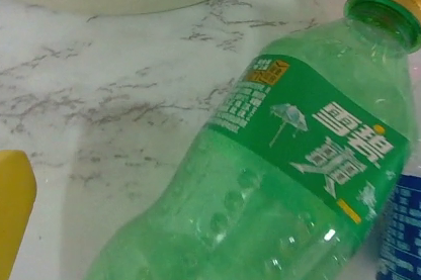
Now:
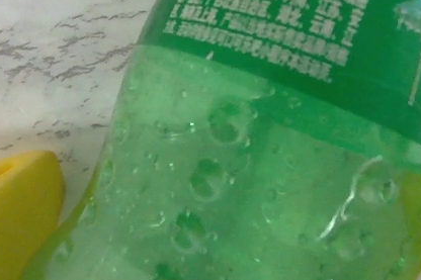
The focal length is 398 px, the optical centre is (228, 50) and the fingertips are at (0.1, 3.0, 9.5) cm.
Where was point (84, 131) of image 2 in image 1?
[109, 159]
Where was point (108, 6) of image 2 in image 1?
[133, 79]
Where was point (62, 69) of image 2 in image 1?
[99, 117]
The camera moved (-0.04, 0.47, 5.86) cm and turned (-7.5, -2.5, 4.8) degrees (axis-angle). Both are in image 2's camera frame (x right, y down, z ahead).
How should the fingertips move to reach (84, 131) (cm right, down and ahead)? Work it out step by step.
Same point in image 1: (109, 159)
Lens distortion: small
Without the rotation = (109, 159) rotated by (7.5, 2.5, -4.8) degrees = (138, 112)
Disparity in x = 138 − 84 = 54 px
Pixels from centre = 138 − 228 = -90 px
Depth = (focal length × move right − pixels from centre × move ahead) ÷ disparity = (398 × (-0.04) − (-90) × 5.86) ÷ 54 = (-15.92 − (-527.4)) ÷ 54 = 511.48 ÷ 54 = 9.5 cm
Right of the camera = (x − centre x) × depth ÷ focal length = (84 − 228) × 9.5 ÷ 398 = -3.4 cm
Down from the camera = (y − centre y) × depth ÷ focal length = (131 − 50) × 9.5 ÷ 398 = 1.9 cm
From the fingertips = (right, down, depth) − fingertips = (-3.4, 1.9, 9.5) − (0.1, 3.0, 9.5) = (-3.5, -1.1, 0.0) cm
Between the fingers? maybe
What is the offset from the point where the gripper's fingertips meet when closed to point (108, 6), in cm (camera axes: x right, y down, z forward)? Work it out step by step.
Same point in image 1: (133, 79)
Lens distortion: small
Without the rotation = (133, 79) rotated by (7.5, 2.5, -4.8) degrees = (152, 34)
Disparity in x = 152 − 108 = 44 px
Pixels from centre = 152 − 228 = -76 px
Depth = (focal length × move right − pixels from centre × move ahead) ÷ disparity = (398 × (-0.04) − (-76) × 5.86) ÷ 44 = (-15.92 − (-445.36)) ÷ 44 = 429.44 ÷ 44 = 9.8 cm
Right of the camera = (x − centre x) × depth ÷ focal length = (108 − 228) × 9.8 ÷ 398 = -3.0 cm
Down from the camera = (y − centre y) × depth ÷ focal length = (6 − 50) × 9.8 ÷ 398 = -1.1 cm
From the fingertips = (right, down, depth) − fingertips = (-3.0, -1.1, 9.8) − (0.1, 3.0, 9.5) = (-3.1, -4.1, 0.3) cm
Between the fingers? no
